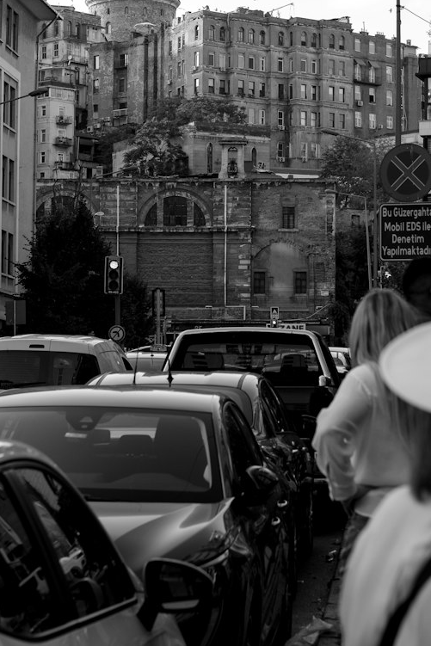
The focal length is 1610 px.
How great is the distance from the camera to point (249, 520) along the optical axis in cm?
819

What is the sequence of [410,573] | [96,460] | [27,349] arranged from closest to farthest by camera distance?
[410,573] → [96,460] → [27,349]

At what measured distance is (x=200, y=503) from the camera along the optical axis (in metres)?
7.80

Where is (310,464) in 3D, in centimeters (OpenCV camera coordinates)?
(89, 131, 1502)

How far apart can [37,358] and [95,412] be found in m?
13.5

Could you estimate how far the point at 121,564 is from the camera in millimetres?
5243

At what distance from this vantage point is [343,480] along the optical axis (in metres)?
6.74

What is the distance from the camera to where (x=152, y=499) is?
7754 millimetres

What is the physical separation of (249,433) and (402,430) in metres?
4.53

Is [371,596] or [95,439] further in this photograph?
[95,439]

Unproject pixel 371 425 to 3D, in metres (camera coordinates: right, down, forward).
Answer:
(0.63, 0.41, 6.50)

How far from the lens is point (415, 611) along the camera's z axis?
89.7 inches

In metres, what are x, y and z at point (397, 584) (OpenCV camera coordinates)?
(0.27, 0.39, 2.40)

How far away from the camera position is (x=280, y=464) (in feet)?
38.5

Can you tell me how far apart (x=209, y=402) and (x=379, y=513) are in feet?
20.6

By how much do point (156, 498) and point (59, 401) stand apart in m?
1.11

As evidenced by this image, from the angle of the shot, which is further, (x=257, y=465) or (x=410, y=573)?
(x=257, y=465)

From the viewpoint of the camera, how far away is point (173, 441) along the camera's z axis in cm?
836

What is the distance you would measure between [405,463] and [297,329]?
1194cm

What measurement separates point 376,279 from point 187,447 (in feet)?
152

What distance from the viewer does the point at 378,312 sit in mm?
6812

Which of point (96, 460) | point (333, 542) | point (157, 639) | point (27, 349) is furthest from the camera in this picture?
point (27, 349)
